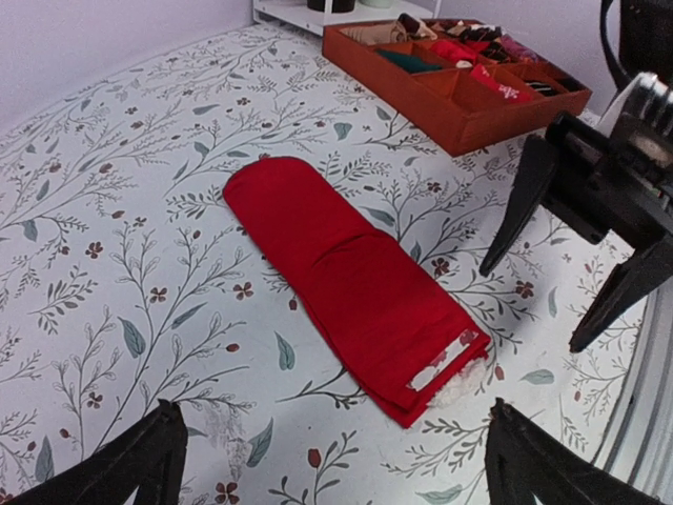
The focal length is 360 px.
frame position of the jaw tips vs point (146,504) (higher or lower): higher
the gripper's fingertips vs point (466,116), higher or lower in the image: lower
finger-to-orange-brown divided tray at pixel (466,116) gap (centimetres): 31
